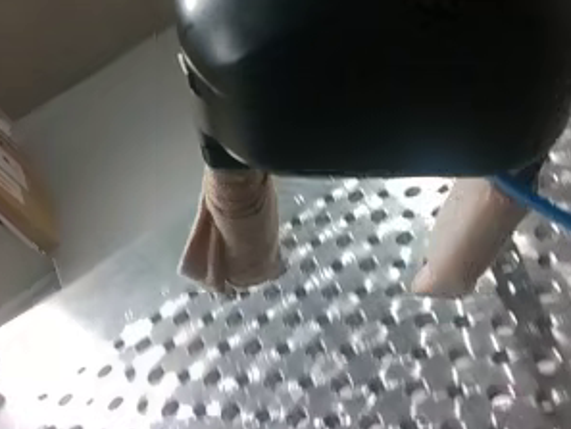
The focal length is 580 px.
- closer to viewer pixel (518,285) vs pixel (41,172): pixel (518,285)
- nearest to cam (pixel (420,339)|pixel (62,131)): pixel (420,339)
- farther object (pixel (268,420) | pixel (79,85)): pixel (79,85)
